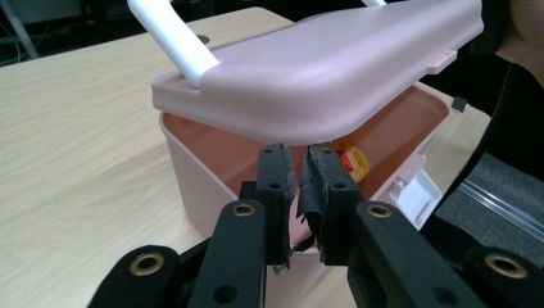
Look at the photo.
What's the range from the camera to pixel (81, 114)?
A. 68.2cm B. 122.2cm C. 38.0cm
C
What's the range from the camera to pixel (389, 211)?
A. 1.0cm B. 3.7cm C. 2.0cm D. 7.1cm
D
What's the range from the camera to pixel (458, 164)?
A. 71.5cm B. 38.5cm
B
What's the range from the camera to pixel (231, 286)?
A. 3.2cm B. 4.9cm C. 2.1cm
B
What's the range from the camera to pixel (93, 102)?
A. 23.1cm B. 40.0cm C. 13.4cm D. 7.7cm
B
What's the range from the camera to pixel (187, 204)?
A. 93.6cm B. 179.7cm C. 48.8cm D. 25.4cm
D
